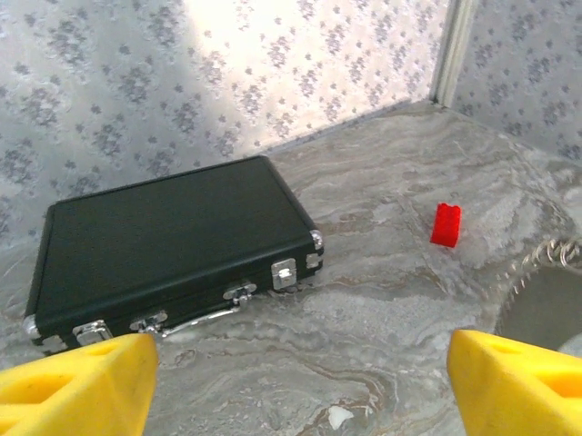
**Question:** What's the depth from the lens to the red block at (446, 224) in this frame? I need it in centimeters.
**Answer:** 46.7 centimeters.

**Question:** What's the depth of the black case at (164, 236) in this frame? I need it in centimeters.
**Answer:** 39.5 centimeters.

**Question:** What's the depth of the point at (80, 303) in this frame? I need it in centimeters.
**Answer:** 32.9 centimeters.

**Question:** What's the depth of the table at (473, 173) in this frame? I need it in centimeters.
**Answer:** 58.5 centimeters.

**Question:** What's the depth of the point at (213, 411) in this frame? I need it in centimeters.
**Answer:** 31.9 centimeters.

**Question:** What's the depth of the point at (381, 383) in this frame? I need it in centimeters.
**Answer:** 33.3 centimeters.

